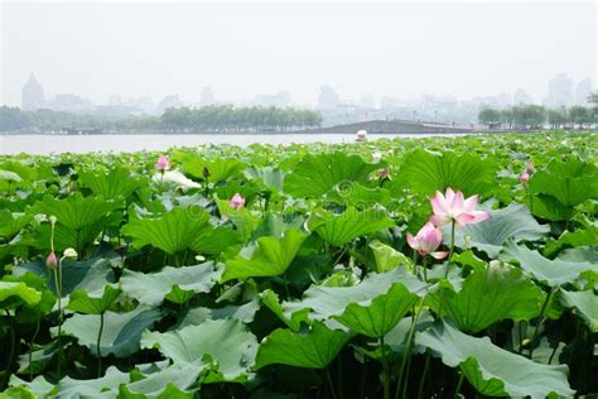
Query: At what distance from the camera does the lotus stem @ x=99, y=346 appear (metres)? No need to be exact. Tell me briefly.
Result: Somewhere near 3.4 m.
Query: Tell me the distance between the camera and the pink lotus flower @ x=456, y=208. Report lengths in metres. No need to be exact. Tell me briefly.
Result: Approximately 3.3 m.
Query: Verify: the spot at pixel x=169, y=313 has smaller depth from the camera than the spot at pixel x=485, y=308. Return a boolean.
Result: False
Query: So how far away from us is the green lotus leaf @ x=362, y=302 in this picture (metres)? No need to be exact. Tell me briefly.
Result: Roughly 3.0 m from the viewpoint.
